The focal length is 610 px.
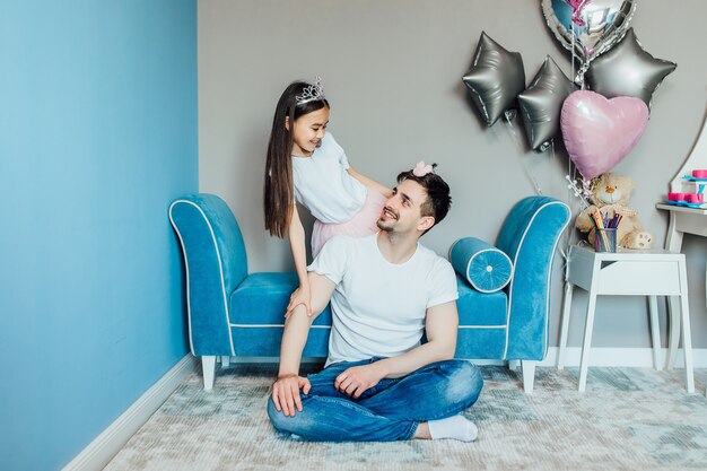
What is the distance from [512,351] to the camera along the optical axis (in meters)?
2.41

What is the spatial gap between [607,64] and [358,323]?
1.54m

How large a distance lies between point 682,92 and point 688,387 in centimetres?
132

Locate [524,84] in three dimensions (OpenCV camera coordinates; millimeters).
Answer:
(748, -661, 2664)

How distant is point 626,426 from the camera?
2082 millimetres

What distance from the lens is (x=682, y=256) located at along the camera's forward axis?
2.45 m

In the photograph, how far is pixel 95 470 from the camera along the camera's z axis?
1.72 meters

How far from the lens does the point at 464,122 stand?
283 cm

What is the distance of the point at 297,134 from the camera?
2211 mm

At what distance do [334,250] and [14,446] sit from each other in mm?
1118

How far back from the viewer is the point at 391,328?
6.93ft

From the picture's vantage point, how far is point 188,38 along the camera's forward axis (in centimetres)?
269

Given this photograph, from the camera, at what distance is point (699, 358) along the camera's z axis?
2.86 meters

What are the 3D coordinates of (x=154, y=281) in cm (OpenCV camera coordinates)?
(-73, 17, 224)

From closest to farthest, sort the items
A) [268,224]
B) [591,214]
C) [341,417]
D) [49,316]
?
[49,316]
[341,417]
[268,224]
[591,214]

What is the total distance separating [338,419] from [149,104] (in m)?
1.29

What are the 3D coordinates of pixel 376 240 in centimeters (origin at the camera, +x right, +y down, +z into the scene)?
(8, 2, 215)

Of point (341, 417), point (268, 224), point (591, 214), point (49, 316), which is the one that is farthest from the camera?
point (591, 214)

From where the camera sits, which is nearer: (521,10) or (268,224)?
(268,224)

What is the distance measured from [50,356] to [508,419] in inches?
58.3

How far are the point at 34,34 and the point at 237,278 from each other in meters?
1.32

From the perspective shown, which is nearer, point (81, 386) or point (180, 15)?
point (81, 386)

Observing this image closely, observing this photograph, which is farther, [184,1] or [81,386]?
[184,1]
